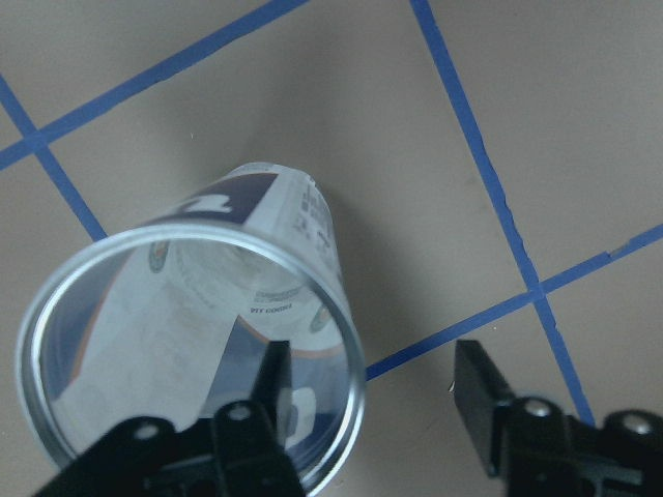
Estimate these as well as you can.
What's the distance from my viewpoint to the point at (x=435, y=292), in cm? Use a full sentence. From where the picture was taken, the point at (x=435, y=292) is about 33.6 cm away.
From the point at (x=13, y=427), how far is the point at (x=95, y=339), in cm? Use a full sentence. The point at (x=13, y=427) and the point at (x=95, y=339) sit about 25.0 cm from each other.
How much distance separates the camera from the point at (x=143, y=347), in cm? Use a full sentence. Along the camera's viewing axis, the point at (x=143, y=347) is 19.5 cm out.
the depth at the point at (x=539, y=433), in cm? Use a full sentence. Looking through the camera, the point at (x=539, y=433) is about 10.0 cm away.
